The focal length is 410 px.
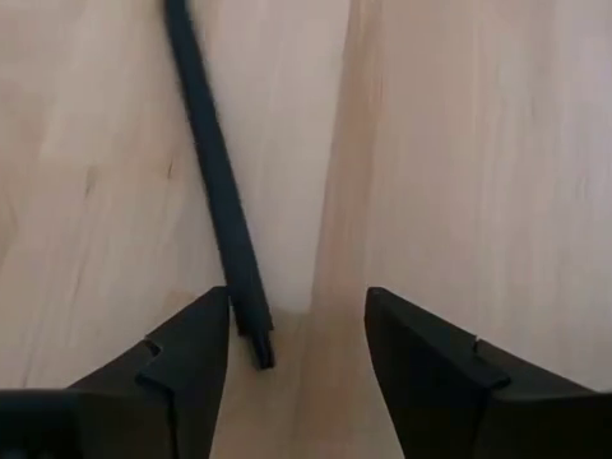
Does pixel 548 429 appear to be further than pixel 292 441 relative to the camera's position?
No

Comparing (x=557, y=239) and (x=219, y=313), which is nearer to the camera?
(x=219, y=313)

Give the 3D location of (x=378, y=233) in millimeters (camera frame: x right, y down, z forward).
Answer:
(21, 1, 127)

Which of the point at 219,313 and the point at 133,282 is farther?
the point at 133,282

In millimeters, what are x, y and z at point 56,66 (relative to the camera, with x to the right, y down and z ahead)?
(-82, -54, 128)

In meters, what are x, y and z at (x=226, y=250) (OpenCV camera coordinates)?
(-0.023, 0.006, 0.118)

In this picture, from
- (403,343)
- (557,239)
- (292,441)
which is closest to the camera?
(403,343)

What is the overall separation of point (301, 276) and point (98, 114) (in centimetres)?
8.2

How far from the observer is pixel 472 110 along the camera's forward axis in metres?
0.142

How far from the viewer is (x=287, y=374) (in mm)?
114

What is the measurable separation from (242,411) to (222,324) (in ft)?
0.117

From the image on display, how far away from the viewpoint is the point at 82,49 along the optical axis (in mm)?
131

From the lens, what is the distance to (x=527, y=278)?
129mm

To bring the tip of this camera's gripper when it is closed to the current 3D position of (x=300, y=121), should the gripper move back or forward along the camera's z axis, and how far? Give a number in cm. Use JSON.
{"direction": "forward", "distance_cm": 2.4}

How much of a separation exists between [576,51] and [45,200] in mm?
182

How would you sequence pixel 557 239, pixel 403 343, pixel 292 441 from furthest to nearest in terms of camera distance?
pixel 557 239
pixel 292 441
pixel 403 343

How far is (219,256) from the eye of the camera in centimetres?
11.9

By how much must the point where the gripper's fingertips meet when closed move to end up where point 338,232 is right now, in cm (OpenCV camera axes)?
(1.1, -1.8, 1.6)

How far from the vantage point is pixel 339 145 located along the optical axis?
133mm

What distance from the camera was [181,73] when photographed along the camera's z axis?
131 millimetres

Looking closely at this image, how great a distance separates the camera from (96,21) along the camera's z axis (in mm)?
134

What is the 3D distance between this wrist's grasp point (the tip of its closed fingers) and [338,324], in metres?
0.016

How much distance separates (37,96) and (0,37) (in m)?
0.027

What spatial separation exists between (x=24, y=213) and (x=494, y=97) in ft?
0.503

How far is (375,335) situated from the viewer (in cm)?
10.1

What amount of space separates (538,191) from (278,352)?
3.73 inches

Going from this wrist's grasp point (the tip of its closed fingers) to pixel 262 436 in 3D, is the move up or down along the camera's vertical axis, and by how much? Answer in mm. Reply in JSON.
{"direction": "down", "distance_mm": 36}
